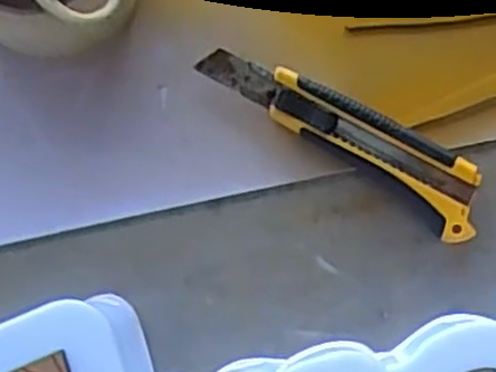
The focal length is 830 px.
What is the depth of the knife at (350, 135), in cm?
45.5
